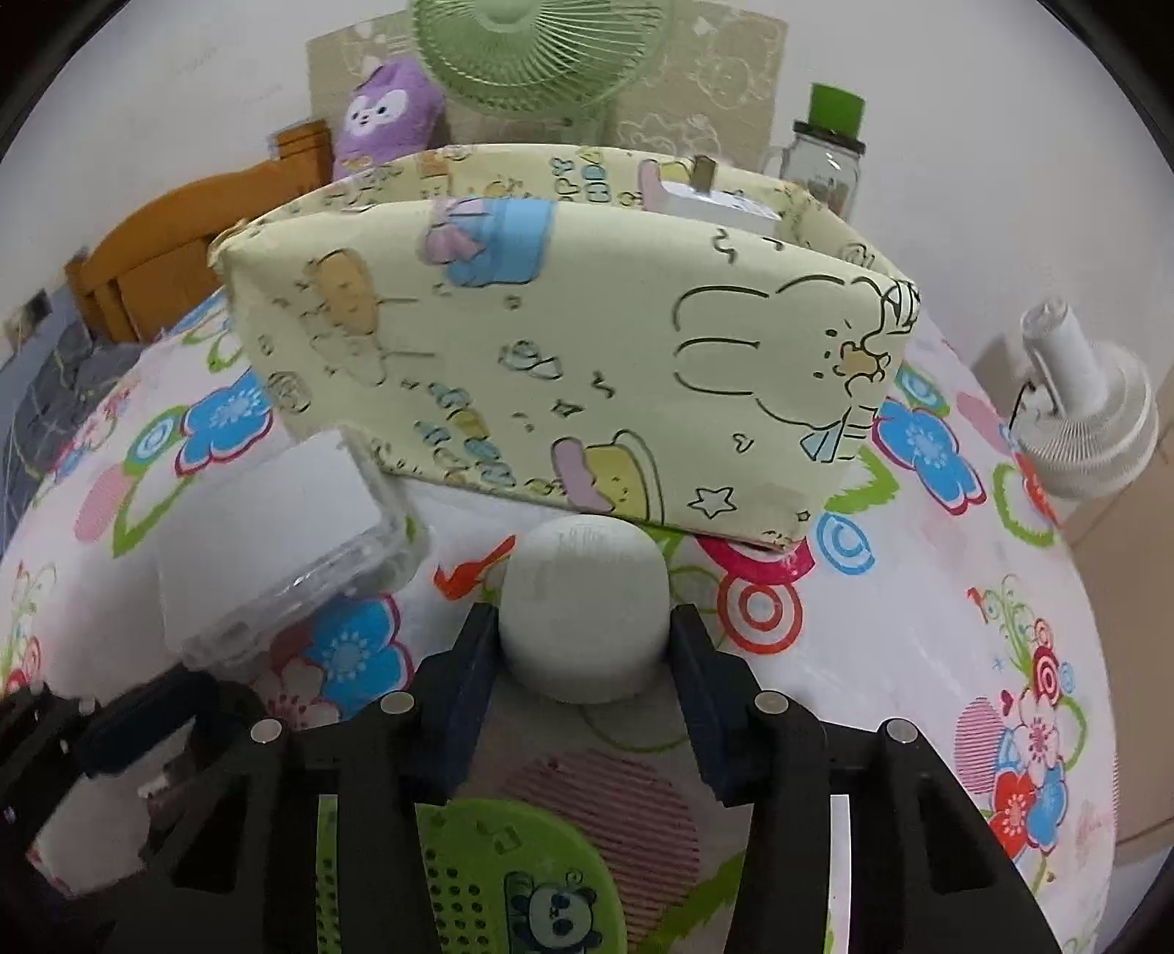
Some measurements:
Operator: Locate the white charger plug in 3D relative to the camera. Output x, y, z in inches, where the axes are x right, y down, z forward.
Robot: (1.9, -4.3, 5.2)
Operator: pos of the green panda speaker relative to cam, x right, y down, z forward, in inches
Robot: (-0.6, 3.4, 3.0)
